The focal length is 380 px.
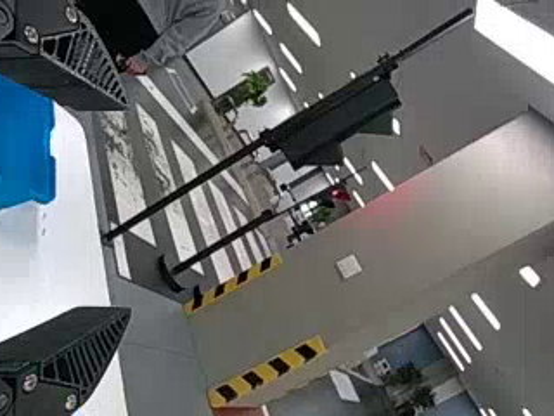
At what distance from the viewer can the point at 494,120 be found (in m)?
2.961

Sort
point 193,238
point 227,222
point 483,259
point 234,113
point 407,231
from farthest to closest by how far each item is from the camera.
point 234,113 → point 227,222 → point 193,238 → point 407,231 → point 483,259

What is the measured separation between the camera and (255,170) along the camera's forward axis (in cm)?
964.4

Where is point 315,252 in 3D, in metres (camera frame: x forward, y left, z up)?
(2.537, -0.258, -0.296)

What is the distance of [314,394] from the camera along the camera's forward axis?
4.739 metres

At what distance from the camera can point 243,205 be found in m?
7.297

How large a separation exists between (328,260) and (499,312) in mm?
4179

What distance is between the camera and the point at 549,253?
2.682 meters

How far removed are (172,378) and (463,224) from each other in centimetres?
192.1

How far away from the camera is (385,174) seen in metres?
7.067

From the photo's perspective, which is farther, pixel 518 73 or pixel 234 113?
pixel 234 113

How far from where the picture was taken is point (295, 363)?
2.260m

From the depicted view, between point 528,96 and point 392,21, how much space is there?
5.911ft

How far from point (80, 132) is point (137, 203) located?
7.035ft

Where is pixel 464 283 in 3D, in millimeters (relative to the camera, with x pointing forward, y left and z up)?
(2424, -1191, -479)

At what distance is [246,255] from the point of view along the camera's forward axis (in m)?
5.461

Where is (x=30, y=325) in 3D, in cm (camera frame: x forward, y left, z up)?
(48.7, 32.9, -15.6)

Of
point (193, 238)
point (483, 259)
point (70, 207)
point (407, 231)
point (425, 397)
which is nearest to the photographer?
point (70, 207)

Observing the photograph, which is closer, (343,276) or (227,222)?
(343,276)

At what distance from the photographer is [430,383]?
37.161 ft

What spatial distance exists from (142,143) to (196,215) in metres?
0.968

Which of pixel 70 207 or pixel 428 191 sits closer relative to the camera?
pixel 70 207

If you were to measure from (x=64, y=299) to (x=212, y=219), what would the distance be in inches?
165.88
